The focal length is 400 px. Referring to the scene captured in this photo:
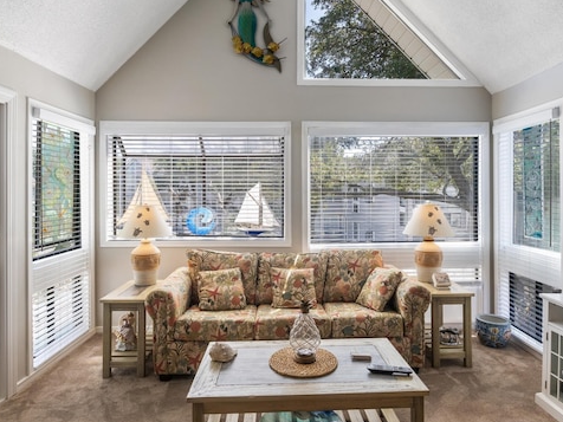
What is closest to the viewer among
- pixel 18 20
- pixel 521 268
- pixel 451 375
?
pixel 18 20

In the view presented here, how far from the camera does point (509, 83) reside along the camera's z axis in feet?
11.9

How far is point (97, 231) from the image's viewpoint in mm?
3932

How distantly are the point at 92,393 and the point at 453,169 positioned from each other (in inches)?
146

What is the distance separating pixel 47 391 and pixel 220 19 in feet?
11.4

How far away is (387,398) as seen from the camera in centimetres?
190

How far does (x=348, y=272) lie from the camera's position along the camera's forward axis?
3504 millimetres

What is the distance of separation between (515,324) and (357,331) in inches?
71.5

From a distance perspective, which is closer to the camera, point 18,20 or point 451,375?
point 18,20

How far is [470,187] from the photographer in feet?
13.2

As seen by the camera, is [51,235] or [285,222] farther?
[285,222]

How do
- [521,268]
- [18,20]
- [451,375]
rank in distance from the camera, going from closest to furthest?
1. [18,20]
2. [451,375]
3. [521,268]

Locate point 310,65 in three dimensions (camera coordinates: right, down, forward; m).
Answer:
(0.29, -1.47, 3.94)

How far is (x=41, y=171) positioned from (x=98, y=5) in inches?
53.4

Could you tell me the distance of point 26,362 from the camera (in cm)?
294

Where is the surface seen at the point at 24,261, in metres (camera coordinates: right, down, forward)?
(-1.87, 0.37, 2.92)

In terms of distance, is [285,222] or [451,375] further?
[285,222]

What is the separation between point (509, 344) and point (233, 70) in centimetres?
365

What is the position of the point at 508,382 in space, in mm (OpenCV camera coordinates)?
(1656, 1250, 2897)

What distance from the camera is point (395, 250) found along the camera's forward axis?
3.98 meters

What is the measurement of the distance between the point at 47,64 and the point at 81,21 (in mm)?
444

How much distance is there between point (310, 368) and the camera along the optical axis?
2102 mm

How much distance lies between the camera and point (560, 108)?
3007 mm
